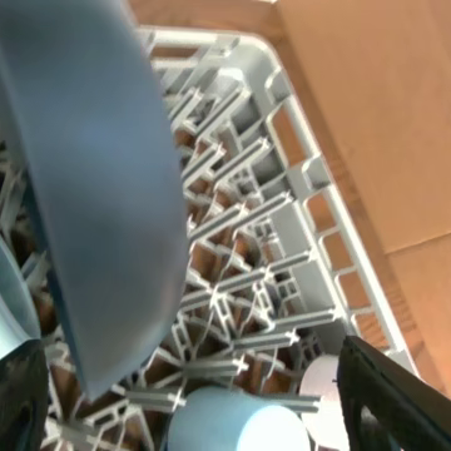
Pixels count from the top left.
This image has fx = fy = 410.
camera image wise should i go up or down to be aiming at the light blue cup at <227, 420> Answer: down
Say whether the light blue cup at <227, 420> is left of the gripper. Write 1 for yes and 0 for no. Answer: 0
How far forward, along the gripper's axis, is the light blue cup at <227, 420> from the tips of the jaws in m? Leave out the unit. Answer: 0.122
